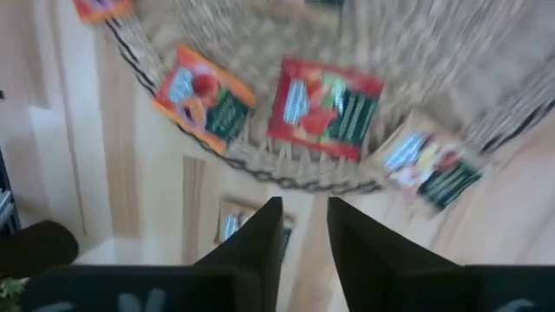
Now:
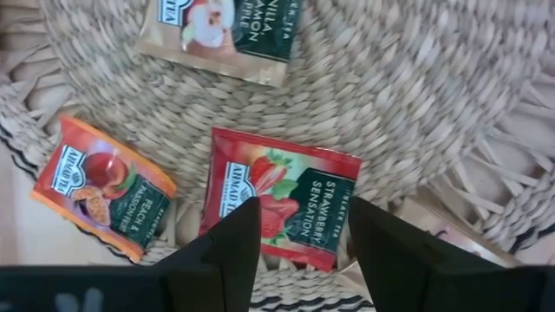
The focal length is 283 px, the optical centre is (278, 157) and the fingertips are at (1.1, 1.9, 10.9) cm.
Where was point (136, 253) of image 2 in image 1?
[221, 148]
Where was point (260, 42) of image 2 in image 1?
out of view
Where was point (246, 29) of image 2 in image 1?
out of view
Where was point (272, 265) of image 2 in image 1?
[315, 159]
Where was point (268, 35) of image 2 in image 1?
out of view
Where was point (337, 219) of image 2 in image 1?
[364, 123]
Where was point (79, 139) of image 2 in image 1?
[190, 64]
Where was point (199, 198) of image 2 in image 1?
[268, 108]
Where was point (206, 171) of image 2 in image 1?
[275, 88]
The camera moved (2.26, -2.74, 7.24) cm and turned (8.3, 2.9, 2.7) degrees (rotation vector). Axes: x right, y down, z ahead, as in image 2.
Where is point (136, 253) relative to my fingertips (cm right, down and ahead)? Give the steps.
Match in image 1: (221, 148)
Lens distortion: small
With the camera's turn undone = (221, 148) rotated by (-8.3, -2.9, -2.7) degrees = (206, 192)
Shift in x = 206 - 136 = 70 px
Pixels from centre = 206 - 278 = -72 px
Depth = (focal length × move right - pixels from centre × move ahead) / shift = (283 × 2.26 - (-72) × 7.24) / 70 = (639.58 - (-521.28)) / 70 = 1160.86 / 70 = 16.6 cm
Right of the camera = (x - centre x) × depth / focal length = (136 - 278) × 16.6 / 283 = -8.3 cm
Down from the camera = (y - centre y) × depth / focal length = (253 - 157) × 16.6 / 283 = 5.6 cm
Offset = (right, down, depth) - fingertips = (-8.3, 5.6, 16.6) - (1.1, 1.9, 10.9) = (-9.4, 3.7, 5.7) cm
Is that point where the fingertips would close? no
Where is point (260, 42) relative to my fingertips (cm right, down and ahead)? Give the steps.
Match in image 1: out of view, so can't triangulate
Estimated depth ≈ 12.7 cm
Right of the camera = (x - centre x) × depth / focal length = (260 - 278) × 12.7 / 283 = -0.8 cm
Down from the camera = (y - centre y) × depth / focal length = (42 - 157) × 12.7 / 283 = -5.2 cm
Offset = (right, down, depth) - fingertips = (-0.8, -5.2, 12.7) - (1.1, 1.9, 10.9) = (-1.9, -7.1, 1.8) cm
Is that point where the fingertips would close? no
